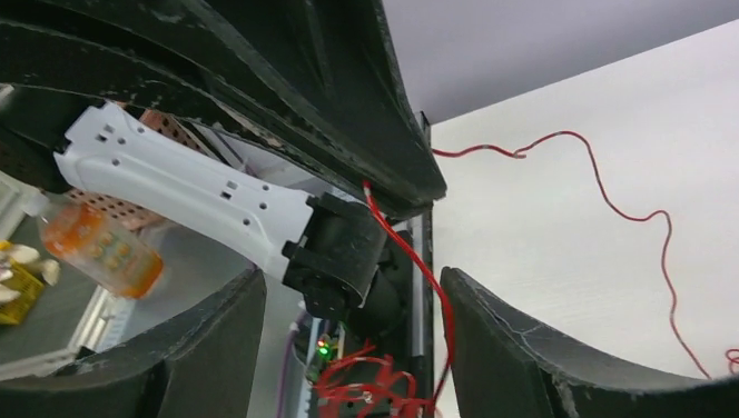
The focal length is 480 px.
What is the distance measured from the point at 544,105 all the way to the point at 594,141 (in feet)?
0.296

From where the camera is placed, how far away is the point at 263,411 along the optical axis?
473mm

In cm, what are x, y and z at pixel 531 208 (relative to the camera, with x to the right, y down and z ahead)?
(16.1, 0.0, 48.3)

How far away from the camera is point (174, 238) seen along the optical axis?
772mm

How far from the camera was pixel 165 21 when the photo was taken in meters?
0.109

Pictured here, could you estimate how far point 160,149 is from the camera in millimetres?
369

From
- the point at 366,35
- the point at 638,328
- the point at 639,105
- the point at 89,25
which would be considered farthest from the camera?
the point at 639,105

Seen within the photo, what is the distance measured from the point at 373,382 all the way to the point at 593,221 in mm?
248

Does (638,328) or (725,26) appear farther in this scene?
(725,26)

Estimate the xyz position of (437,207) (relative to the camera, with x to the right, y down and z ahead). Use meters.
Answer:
(0.076, -0.002, 0.544)

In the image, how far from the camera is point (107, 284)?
661 mm

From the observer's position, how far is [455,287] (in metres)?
0.127

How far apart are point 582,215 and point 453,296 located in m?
0.366

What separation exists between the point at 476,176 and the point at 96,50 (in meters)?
0.470

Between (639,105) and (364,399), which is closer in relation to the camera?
(364,399)

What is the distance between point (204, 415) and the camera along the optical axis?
88 millimetres

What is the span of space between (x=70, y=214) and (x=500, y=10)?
0.600 m

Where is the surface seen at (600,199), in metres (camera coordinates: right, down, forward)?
(0.214, -0.009, 0.453)

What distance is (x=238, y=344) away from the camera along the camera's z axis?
11.3 centimetres

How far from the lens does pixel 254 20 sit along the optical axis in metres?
0.123

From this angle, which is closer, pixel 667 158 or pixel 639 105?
pixel 667 158

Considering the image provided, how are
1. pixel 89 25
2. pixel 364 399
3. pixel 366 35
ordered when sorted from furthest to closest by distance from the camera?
pixel 364 399 > pixel 366 35 > pixel 89 25

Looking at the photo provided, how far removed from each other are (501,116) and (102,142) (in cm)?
43.5
